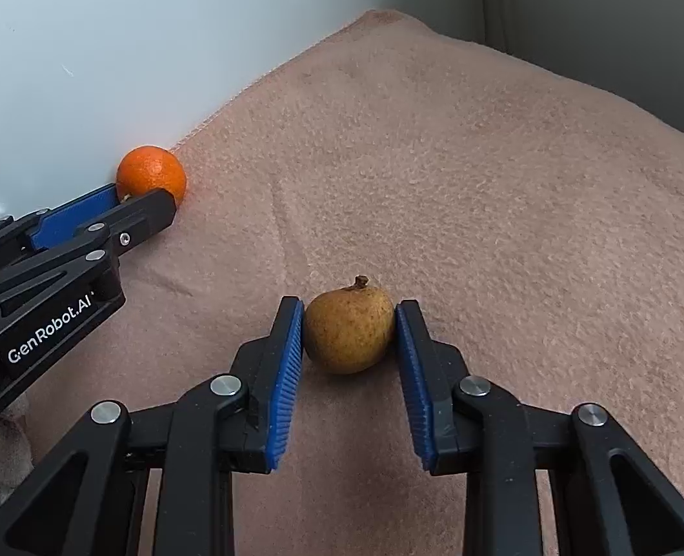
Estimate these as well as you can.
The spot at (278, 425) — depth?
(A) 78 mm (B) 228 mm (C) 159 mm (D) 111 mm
A

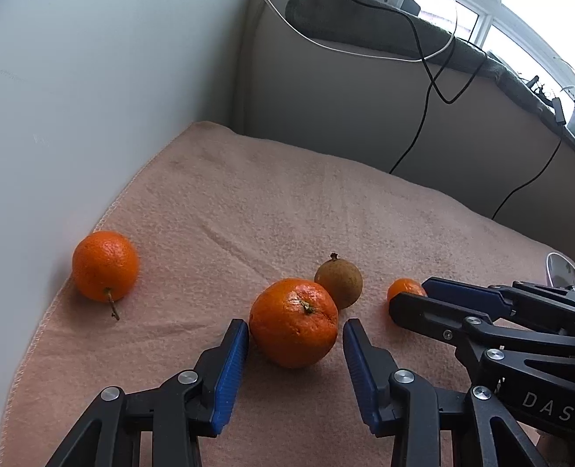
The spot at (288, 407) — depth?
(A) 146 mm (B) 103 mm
B

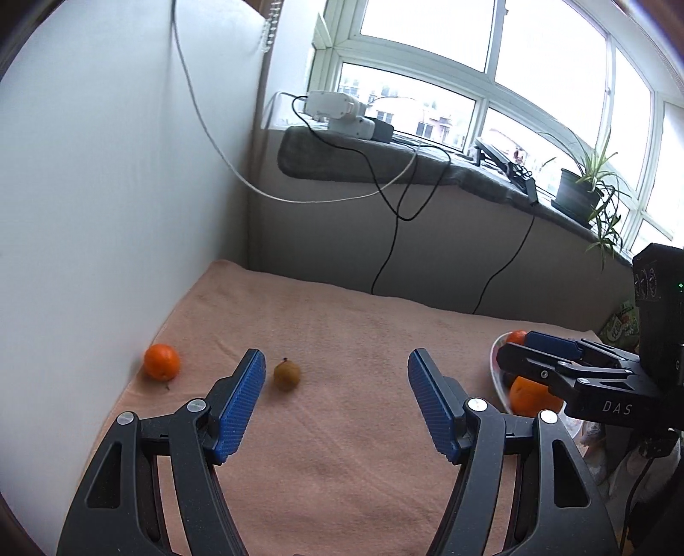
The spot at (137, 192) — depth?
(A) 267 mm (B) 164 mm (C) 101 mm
B

